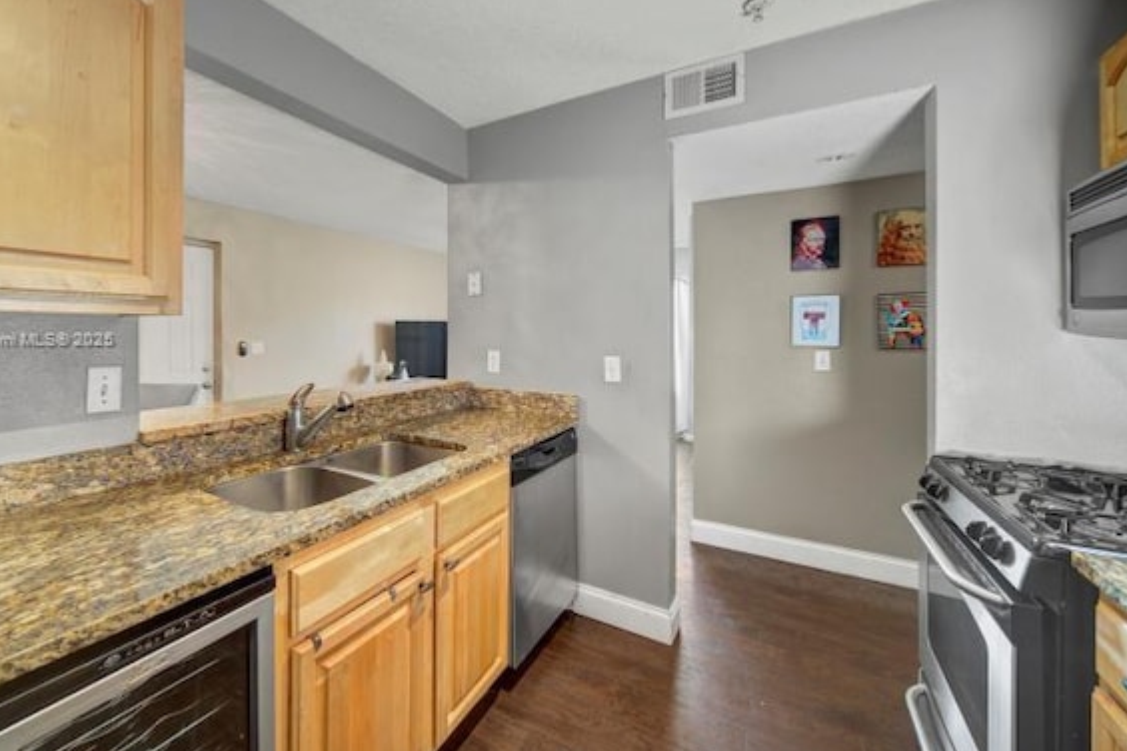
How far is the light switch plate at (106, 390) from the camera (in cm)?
135.1
